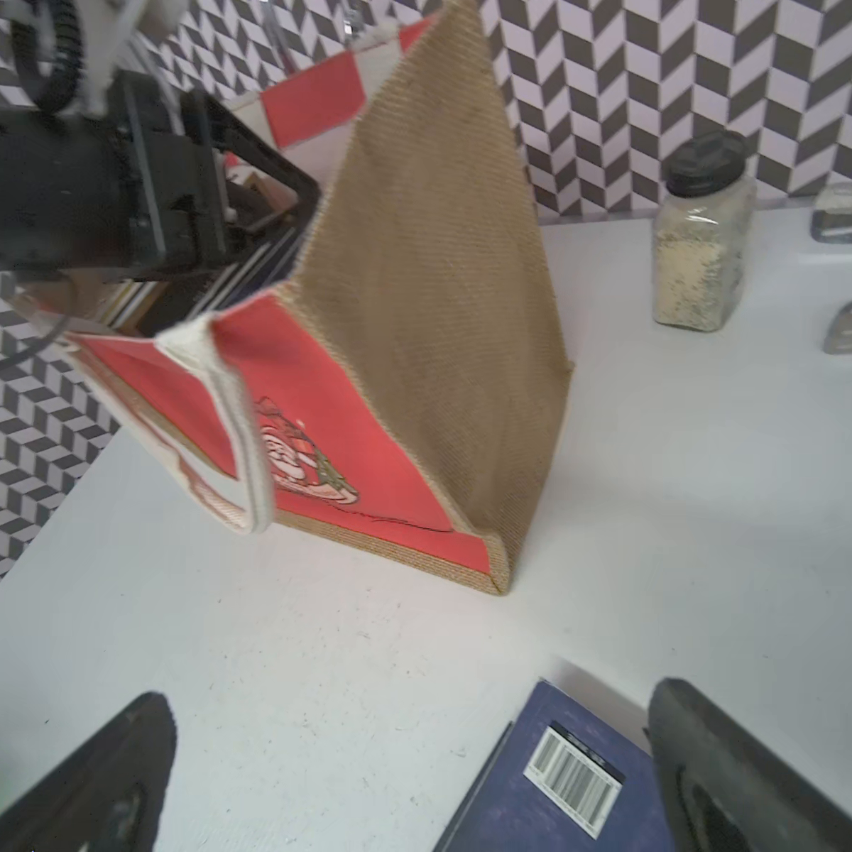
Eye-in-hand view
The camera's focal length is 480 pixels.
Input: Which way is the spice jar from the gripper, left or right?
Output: right
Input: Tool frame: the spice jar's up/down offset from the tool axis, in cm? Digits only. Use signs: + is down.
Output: -5.8
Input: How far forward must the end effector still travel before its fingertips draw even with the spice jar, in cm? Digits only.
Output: 26.6
